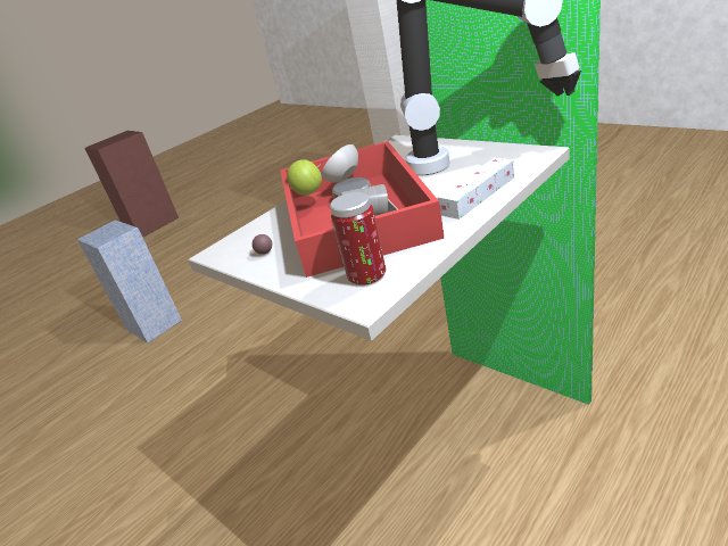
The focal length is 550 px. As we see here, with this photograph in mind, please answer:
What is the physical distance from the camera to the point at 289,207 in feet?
3.482

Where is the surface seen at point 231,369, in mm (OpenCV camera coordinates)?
(-555, 403, 2285)

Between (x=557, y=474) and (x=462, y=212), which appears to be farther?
(x=557, y=474)

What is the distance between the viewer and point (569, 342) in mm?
1673

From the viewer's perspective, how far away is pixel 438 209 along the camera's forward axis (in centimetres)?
95.9

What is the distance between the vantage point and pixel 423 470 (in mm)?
1673

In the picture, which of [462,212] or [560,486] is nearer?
[462,212]

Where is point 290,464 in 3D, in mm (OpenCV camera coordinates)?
(-242, 632, 1796)

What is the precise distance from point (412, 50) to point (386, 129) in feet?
4.724

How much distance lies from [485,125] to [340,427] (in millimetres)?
1100

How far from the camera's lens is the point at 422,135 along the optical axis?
1.218 m

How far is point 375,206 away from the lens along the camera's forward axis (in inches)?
40.97

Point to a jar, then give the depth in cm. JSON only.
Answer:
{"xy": [357, 238], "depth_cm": 85.9}

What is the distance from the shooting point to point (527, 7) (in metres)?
1.095

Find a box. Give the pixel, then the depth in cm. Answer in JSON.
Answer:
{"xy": [476, 188], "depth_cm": 105.2}

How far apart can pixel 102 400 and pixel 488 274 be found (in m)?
1.670

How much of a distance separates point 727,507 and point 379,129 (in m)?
1.942

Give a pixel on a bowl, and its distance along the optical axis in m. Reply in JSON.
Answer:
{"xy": [341, 164], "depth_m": 1.178}

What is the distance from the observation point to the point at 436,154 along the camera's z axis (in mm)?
1249

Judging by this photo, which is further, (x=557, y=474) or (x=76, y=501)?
(x=76, y=501)
